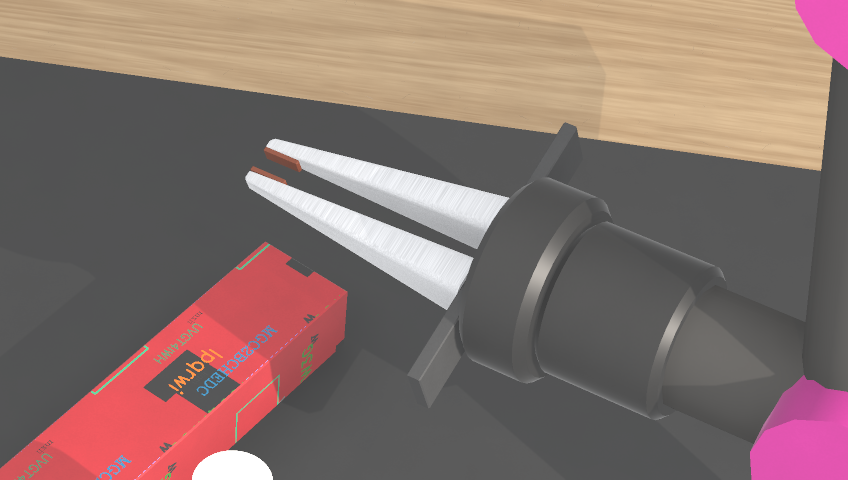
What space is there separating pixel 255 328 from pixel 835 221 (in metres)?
0.358

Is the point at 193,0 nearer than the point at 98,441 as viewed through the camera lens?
No

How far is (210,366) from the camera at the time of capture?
1.160 m

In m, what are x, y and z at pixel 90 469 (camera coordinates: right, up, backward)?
(-0.141, -0.097, -1.115)

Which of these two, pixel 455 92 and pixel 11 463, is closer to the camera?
pixel 11 463

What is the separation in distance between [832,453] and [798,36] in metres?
1.669

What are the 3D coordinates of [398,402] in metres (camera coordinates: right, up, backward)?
(-0.012, -0.074, -1.202)

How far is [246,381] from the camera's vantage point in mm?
1156

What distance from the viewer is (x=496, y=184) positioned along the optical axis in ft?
4.281

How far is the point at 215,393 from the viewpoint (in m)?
1.149

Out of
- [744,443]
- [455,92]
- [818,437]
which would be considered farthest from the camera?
[455,92]

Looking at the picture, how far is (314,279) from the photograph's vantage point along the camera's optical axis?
1.201 meters

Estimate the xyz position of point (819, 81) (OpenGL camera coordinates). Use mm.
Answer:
(376, 151, -2513)

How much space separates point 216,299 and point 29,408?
9.7 centimetres

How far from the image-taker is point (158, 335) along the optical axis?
1170mm

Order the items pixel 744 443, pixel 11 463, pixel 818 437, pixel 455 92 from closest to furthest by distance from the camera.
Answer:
pixel 818 437 → pixel 11 463 → pixel 744 443 → pixel 455 92

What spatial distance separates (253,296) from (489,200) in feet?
0.677

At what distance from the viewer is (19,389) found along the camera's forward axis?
46.92 inches

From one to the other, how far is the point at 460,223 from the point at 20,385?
0.273 meters

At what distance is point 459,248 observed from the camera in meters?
1.272

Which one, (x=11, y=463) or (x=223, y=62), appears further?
(x=223, y=62)

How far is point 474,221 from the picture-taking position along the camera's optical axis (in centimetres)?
101.3

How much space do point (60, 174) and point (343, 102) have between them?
116.6 centimetres
